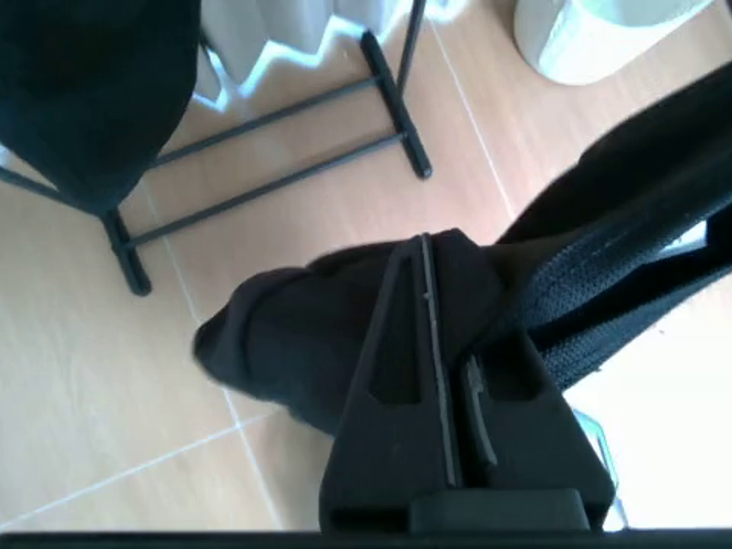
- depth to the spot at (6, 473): 1.19 m
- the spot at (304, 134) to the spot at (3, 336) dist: 0.85 m
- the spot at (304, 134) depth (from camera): 1.27 m
